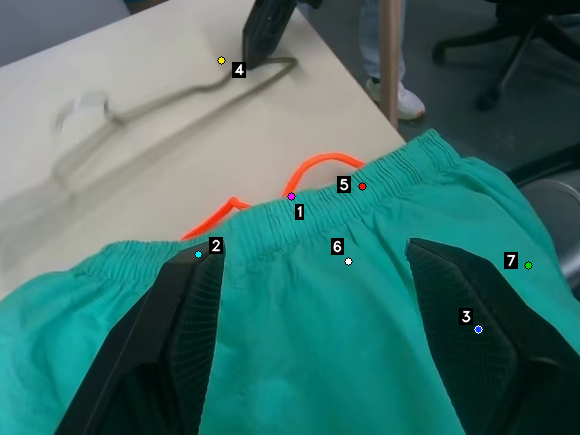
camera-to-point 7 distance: 15 cm
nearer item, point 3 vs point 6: point 3
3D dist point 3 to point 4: 33 cm
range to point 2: 9 cm
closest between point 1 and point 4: point 1
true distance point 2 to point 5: 12 cm
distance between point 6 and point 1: 5 cm
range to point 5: 19 cm
